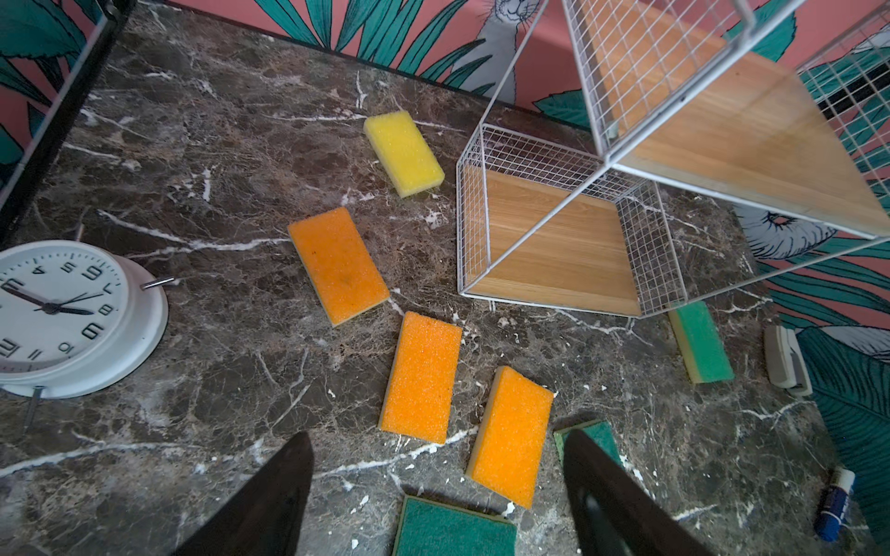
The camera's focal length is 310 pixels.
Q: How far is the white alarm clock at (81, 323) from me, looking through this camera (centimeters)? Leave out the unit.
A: 23.9
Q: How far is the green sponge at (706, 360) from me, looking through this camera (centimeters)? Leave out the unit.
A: 47.5
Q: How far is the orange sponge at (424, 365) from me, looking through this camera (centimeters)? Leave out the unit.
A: 33.7
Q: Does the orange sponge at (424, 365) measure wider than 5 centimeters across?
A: Yes
